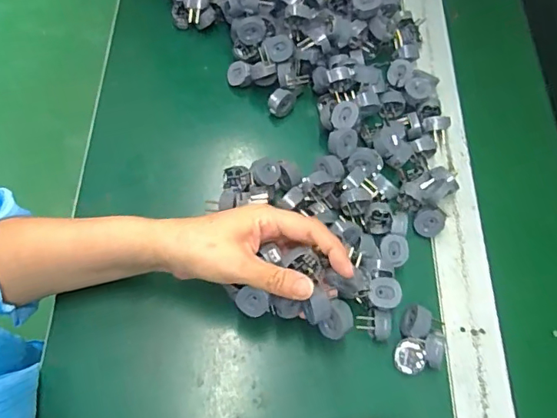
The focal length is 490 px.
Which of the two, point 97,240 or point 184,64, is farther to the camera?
point 184,64

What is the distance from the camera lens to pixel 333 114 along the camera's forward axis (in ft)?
1.592

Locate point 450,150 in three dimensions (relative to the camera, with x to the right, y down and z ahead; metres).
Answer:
(0.182, -0.062, 0.529)

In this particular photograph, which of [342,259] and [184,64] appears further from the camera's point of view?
[184,64]

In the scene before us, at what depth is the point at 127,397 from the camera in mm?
396

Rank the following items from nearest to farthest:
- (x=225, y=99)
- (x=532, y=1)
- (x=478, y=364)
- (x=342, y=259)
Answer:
(x=342, y=259) < (x=478, y=364) < (x=225, y=99) < (x=532, y=1)

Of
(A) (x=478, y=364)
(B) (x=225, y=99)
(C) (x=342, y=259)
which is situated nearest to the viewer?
(C) (x=342, y=259)

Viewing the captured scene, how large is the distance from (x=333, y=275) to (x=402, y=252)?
0.347ft

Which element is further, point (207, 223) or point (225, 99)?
point (225, 99)

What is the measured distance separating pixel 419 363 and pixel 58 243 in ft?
1.020

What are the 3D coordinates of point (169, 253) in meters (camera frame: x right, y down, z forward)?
(-0.081, 0.033, 0.359)

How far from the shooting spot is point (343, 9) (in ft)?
1.781

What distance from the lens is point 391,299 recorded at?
0.412m

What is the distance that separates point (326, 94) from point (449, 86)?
0.150 metres

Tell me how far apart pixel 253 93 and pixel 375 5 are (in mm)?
158

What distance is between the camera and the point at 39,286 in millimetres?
386

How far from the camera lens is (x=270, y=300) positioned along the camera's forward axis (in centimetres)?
37.3

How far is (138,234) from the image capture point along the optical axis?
0.368 meters

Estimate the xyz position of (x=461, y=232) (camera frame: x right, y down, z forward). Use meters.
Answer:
(0.177, 0.023, 0.484)

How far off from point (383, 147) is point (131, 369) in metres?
0.310

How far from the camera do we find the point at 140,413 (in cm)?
39.3

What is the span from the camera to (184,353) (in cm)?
41.3

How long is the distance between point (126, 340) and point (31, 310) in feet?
0.296
